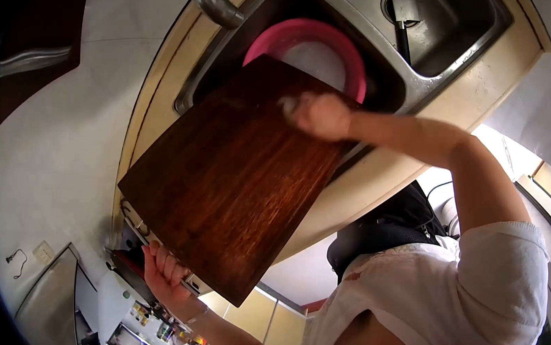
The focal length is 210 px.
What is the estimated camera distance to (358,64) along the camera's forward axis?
402mm

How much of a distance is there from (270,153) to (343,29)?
0.304 meters

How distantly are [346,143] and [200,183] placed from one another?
0.880 ft

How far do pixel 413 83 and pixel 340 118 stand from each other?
159 millimetres

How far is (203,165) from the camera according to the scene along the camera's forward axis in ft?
1.129

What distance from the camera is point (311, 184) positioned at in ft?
1.117

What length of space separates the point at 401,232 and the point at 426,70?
1.271 feet

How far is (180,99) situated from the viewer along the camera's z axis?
1.450ft

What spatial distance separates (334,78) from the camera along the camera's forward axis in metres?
0.461

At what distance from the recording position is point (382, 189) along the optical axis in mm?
372

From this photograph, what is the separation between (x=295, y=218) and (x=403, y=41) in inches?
18.80

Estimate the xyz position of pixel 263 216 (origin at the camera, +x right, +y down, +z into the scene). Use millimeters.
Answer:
(-18, 65, 314)

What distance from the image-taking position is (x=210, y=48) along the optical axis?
1.197ft

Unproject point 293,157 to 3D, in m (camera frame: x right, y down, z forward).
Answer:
(0.030, -0.025, 0.358)

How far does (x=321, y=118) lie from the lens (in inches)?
13.03

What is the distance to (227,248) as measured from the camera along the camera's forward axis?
291mm

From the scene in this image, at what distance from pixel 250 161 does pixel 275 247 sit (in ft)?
0.470

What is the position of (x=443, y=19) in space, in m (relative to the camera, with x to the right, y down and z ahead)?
(0.424, -0.400, 0.310)
